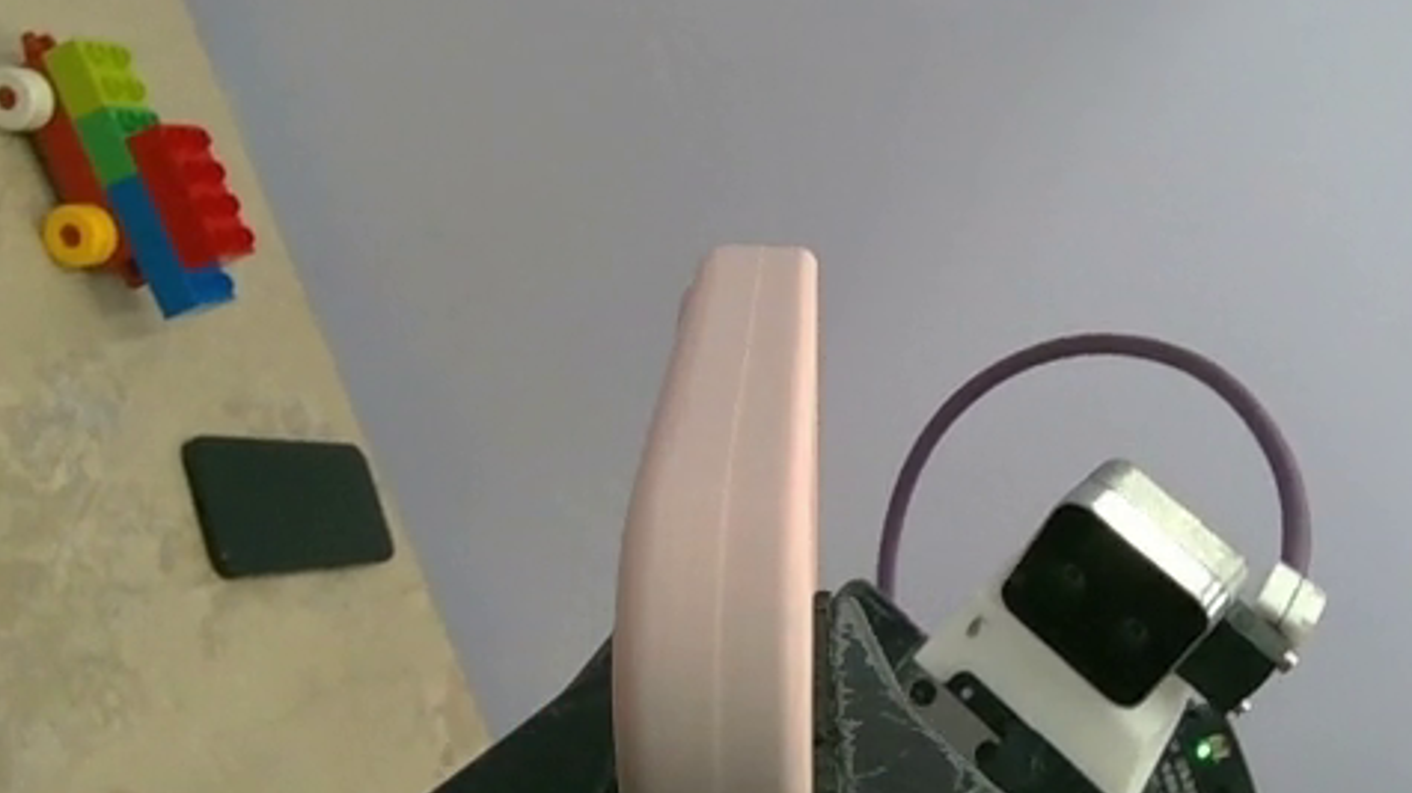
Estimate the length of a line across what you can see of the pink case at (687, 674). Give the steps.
True size ≈ 1.3 cm
Edge pixels: (613, 673), (809, 676)
Size in the image = √((809 − 613)² + (676 − 673)²) = 196 px
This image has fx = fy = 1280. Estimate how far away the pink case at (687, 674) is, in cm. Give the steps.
Depth = focal length × true size ÷ size in the image = 1280 × 1.3 ÷ 196 = 8.5 cm
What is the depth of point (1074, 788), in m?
0.280
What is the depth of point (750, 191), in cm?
74.3
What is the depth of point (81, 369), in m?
0.555
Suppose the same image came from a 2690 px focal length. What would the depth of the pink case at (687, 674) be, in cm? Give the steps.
Depth = focal length × true size ÷ size in the image = 2690 × 1.3 ÷ 196 = 17.8 cm
